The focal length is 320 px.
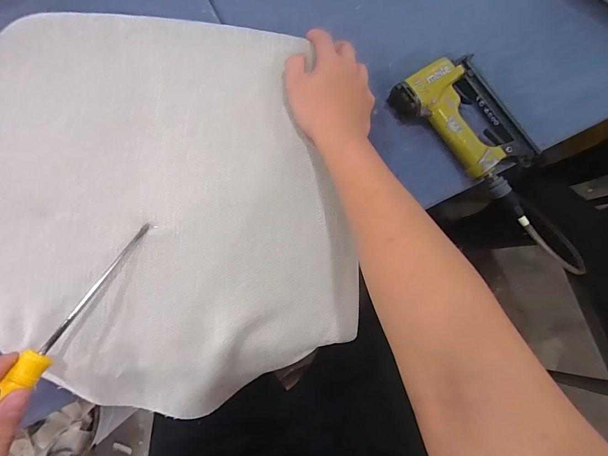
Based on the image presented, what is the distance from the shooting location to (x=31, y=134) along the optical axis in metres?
0.36

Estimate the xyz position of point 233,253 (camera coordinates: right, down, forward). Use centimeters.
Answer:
(-7.7, 2.7, 34.9)

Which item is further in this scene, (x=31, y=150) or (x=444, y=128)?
(x=444, y=128)

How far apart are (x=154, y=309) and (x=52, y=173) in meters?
0.19

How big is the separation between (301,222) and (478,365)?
0.734 feet

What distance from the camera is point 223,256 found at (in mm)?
346

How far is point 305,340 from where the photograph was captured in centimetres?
35.1

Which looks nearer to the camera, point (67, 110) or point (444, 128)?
point (67, 110)

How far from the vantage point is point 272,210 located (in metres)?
0.36

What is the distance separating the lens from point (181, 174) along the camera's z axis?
35.8cm

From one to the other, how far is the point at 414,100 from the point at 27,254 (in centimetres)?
49.2

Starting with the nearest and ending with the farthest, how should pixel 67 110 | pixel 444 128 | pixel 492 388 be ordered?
pixel 492 388 < pixel 67 110 < pixel 444 128

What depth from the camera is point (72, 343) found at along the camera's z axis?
12.38 inches

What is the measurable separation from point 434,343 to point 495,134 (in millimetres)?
388

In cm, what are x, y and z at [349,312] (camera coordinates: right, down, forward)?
(5.3, 9.7, 37.0)

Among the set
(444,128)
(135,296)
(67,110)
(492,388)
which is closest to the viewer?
(492,388)

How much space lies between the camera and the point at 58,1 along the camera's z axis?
476 millimetres

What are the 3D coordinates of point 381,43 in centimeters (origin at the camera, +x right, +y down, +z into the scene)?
(12.2, -29.0, 50.4)

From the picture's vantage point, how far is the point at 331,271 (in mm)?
367

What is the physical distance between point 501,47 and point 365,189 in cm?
42.4

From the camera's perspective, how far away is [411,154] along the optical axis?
1.534 feet

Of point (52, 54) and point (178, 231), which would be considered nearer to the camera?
point (178, 231)

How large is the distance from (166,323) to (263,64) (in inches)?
12.72
